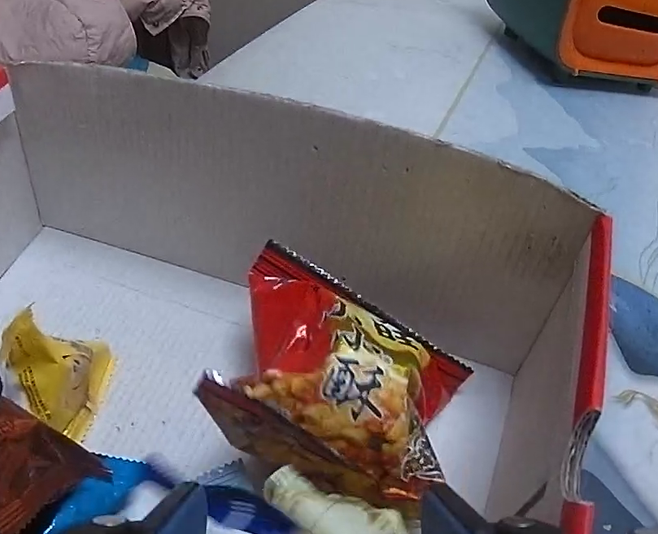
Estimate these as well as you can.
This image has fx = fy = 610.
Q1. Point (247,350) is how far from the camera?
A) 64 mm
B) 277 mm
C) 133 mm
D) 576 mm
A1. B

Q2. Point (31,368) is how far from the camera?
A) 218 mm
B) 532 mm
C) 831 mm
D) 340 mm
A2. A

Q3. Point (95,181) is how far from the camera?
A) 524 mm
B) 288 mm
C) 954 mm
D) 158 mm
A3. B

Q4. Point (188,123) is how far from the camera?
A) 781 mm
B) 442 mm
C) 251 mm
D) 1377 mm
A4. C

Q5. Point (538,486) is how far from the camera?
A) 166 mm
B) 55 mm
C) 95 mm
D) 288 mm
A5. A

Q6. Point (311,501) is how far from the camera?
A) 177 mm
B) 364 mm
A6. A

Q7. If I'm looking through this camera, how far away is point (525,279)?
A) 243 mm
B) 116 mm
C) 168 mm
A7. A

